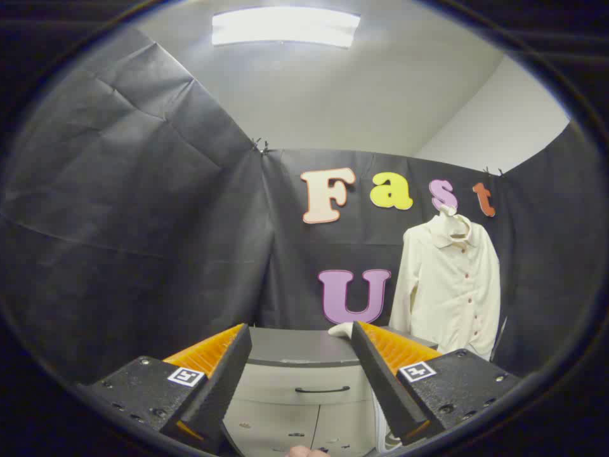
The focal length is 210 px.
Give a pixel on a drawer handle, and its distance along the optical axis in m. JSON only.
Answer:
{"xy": [322, 389], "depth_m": 0.270}

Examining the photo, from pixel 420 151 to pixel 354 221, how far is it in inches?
91.41

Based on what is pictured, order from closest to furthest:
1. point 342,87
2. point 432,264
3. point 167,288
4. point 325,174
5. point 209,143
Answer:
point 167,288 → point 432,264 → point 209,143 → point 325,174 → point 342,87

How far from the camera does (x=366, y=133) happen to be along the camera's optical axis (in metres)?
2.160

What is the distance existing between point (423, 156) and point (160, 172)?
9.465 ft

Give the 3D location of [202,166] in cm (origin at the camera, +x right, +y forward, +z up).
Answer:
(-31.8, 57.1, 22.6)

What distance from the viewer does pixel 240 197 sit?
0.804 meters

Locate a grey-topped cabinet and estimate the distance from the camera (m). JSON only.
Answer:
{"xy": [300, 353], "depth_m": 0.380}

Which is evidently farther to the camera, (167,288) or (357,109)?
(357,109)

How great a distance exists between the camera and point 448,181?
1029 mm

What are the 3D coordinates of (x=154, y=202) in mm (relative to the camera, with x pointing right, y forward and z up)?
(-346, 386, 72)

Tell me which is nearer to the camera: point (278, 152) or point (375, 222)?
point (375, 222)

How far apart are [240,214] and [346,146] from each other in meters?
2.093

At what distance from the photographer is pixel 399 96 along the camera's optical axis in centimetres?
157.6

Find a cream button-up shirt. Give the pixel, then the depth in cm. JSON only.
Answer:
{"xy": [451, 285], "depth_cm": 50.4}

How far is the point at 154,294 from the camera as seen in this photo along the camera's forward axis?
0.369 m

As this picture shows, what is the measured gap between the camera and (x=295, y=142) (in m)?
2.285

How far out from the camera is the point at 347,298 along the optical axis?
0.831 meters

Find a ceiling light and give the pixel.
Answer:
[285, 26]

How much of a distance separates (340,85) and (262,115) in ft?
2.895

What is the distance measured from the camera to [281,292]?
82.8cm
